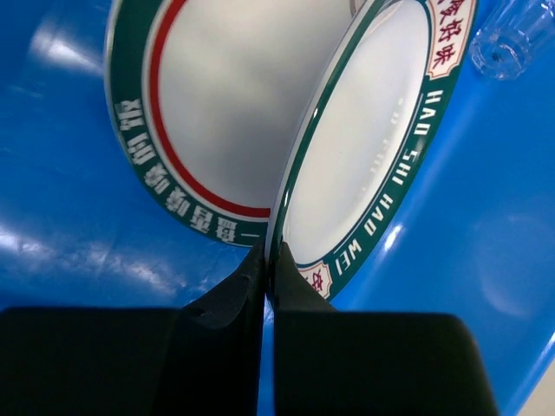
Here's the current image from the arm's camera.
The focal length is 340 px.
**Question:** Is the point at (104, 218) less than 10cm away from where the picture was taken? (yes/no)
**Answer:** No.

